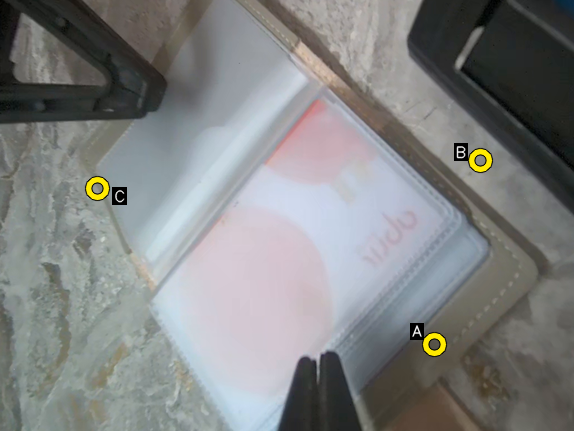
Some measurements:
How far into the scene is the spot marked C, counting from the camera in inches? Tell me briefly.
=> About 7.0 in from the camera.
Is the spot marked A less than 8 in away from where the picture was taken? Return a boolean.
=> True
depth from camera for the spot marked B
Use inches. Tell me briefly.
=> Around 4.2 in.
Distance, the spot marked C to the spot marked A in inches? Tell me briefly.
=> Somewhere around 6.0 in.
